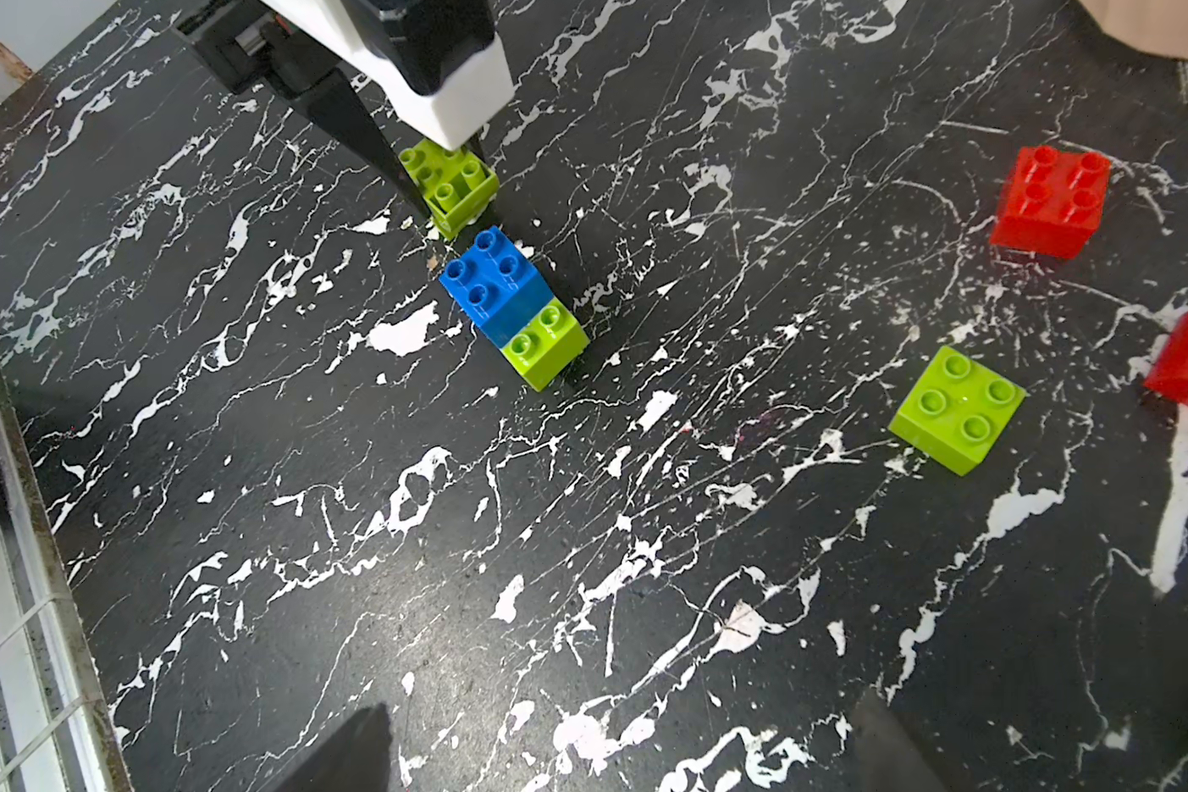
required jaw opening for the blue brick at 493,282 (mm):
37
